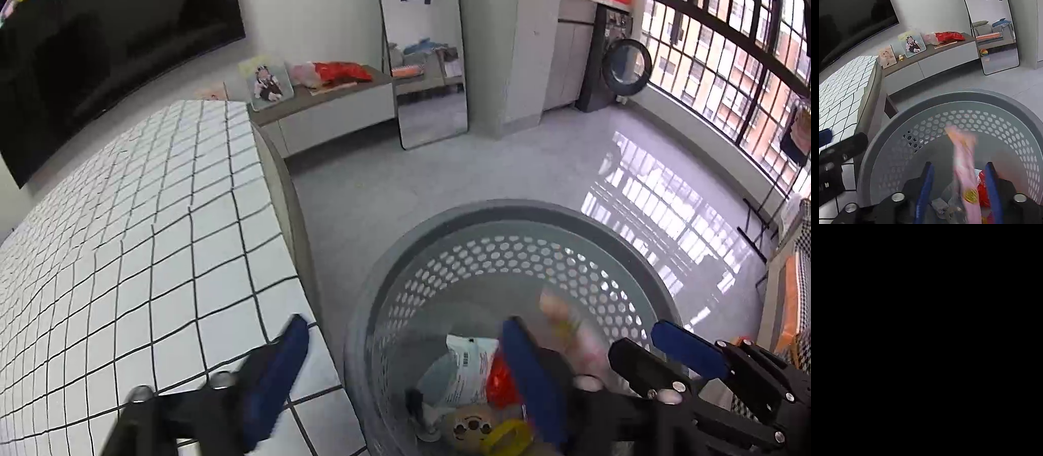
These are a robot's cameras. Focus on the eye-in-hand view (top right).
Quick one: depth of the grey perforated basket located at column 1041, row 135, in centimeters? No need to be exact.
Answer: 15 cm
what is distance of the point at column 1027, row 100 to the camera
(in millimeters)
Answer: 1072 mm
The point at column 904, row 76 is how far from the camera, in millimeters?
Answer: 1381 mm
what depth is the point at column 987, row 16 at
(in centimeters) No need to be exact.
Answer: 119 cm
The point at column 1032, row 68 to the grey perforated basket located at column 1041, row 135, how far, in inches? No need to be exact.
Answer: 61 in
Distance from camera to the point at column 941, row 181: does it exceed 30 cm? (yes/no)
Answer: yes
